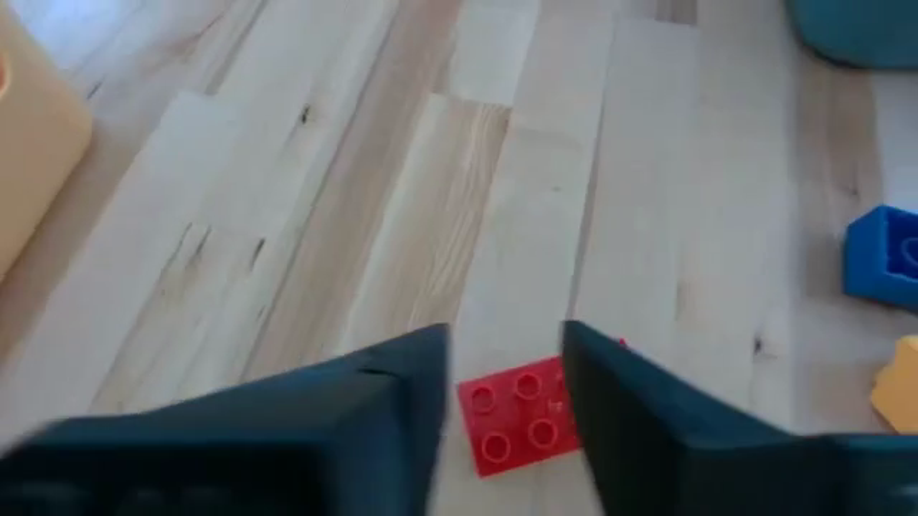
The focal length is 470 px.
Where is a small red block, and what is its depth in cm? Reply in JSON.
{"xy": [519, 416], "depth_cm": 15.7}
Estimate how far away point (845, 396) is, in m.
0.175
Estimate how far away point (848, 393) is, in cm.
17.5
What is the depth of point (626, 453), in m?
0.073
